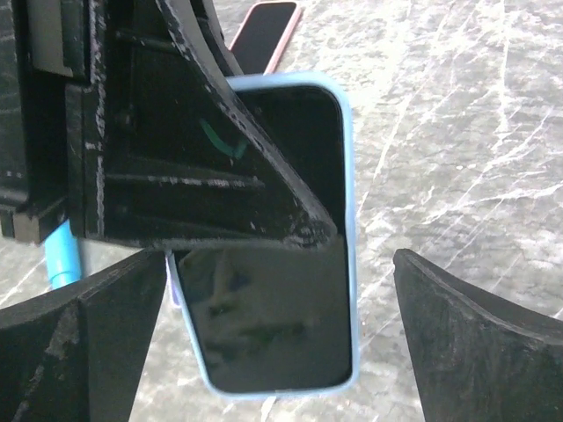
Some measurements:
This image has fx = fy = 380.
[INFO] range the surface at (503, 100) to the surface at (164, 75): 0.335 m
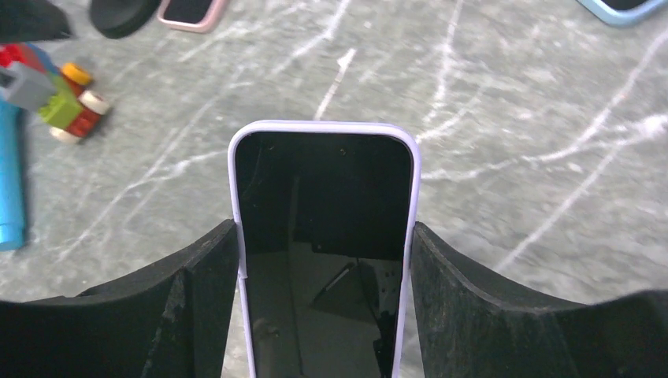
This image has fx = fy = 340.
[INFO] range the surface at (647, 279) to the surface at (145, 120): 0.450 m
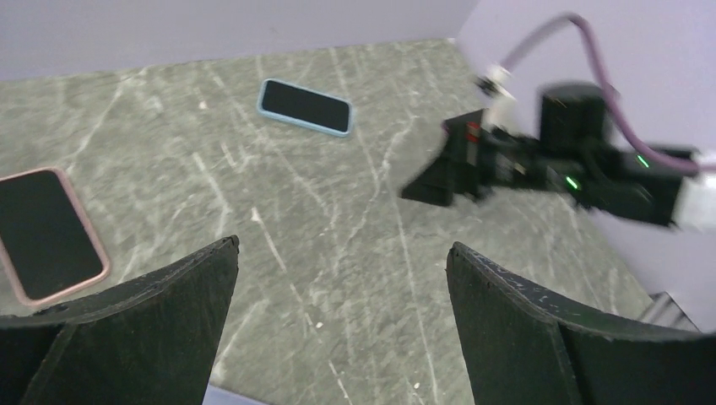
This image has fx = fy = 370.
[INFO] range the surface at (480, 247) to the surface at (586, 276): 0.222 m
